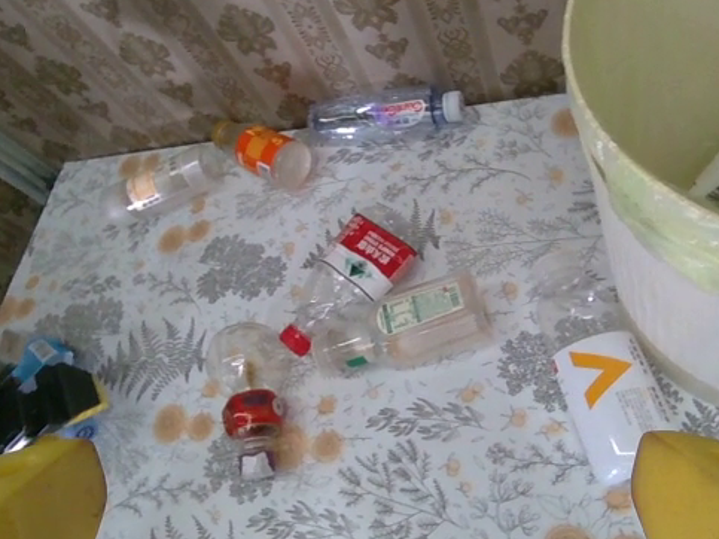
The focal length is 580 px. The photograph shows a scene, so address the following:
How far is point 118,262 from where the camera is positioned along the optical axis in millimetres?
768

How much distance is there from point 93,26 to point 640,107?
58.0cm

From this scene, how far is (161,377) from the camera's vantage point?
657mm

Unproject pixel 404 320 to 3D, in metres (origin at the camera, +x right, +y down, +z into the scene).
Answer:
(0.039, 0.044, 0.510)

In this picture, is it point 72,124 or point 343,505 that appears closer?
point 343,505

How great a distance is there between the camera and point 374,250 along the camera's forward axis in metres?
0.581

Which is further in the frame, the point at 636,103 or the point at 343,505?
the point at 343,505

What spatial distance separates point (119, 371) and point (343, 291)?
0.989 ft

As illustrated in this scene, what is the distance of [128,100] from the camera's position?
2.480 feet

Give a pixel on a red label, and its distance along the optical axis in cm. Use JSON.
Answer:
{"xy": [369, 255], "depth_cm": 58.0}

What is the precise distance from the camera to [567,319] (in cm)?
51.5

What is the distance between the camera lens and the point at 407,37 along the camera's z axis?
597 millimetres

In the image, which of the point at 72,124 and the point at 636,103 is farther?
the point at 72,124

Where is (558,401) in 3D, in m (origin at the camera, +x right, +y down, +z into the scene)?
(0.167, 0.110, 0.490)

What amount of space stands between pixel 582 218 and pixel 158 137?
0.586 metres

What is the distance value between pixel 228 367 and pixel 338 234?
0.183 m

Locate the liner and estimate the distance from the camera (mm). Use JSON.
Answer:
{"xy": [692, 250], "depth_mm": 231}

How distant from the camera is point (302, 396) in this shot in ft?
1.907

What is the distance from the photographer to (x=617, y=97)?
35.0cm

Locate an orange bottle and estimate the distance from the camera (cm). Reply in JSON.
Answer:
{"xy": [265, 154], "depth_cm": 66.2}
